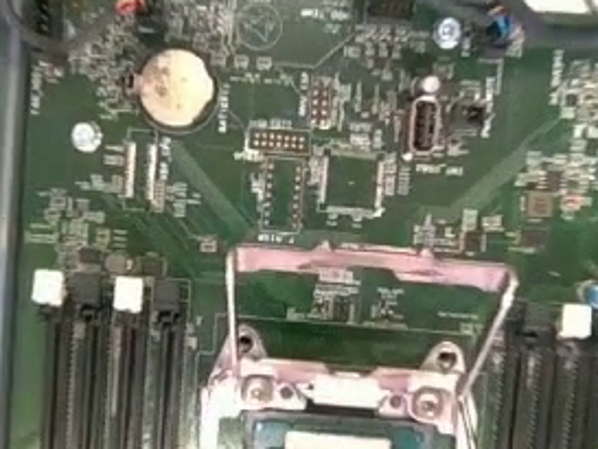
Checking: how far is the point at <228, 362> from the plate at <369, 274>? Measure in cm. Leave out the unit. 4.6
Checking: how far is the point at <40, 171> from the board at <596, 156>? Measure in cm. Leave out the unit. 15.3
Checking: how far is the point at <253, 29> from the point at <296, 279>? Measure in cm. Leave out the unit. 6.9
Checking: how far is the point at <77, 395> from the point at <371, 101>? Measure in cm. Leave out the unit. 11.4
